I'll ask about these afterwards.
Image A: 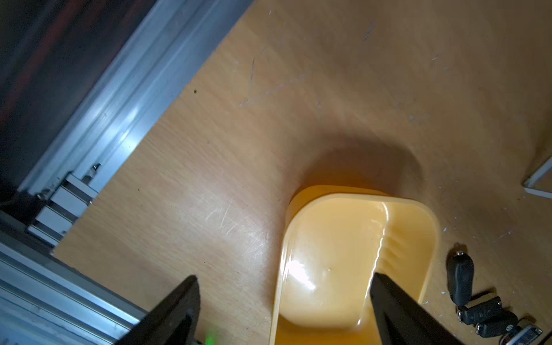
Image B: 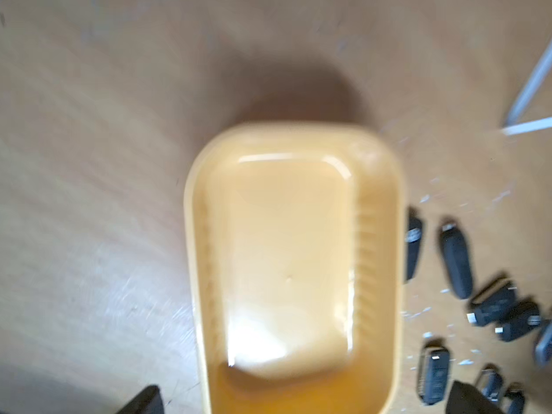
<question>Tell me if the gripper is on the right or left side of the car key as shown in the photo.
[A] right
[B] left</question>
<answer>B</answer>
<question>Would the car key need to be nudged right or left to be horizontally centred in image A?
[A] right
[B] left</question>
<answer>B</answer>
